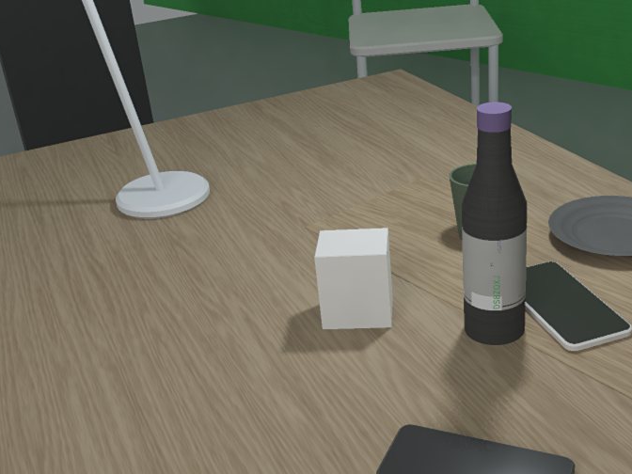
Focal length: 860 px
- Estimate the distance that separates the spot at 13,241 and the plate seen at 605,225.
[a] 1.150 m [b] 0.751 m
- [b] 0.751 m
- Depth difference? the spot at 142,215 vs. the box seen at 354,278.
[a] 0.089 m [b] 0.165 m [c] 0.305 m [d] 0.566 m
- [c] 0.305 m
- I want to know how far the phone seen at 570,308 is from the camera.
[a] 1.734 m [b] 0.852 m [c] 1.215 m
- [b] 0.852 m
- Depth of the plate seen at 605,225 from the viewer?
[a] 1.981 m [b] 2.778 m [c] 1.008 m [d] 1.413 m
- [c] 1.008 m
